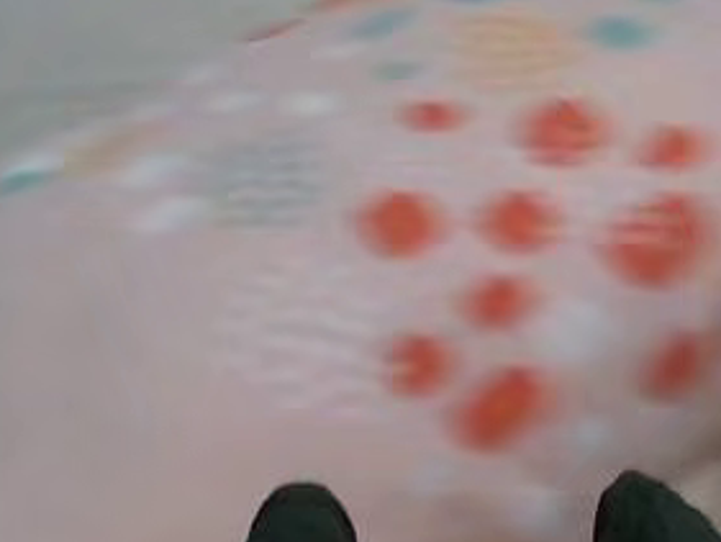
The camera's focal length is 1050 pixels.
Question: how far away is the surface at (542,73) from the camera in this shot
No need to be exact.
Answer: 45 cm

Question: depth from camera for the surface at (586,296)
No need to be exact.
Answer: 39 cm

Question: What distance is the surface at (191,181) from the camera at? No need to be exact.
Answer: 43 cm

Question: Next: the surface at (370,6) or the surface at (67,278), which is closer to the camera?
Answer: The surface at (67,278)

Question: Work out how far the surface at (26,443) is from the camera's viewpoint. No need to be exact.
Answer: 35 cm

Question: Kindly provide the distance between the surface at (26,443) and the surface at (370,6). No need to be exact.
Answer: 27 cm

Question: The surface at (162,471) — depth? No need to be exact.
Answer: 34 cm

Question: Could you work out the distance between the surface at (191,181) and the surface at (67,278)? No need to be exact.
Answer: 6 cm

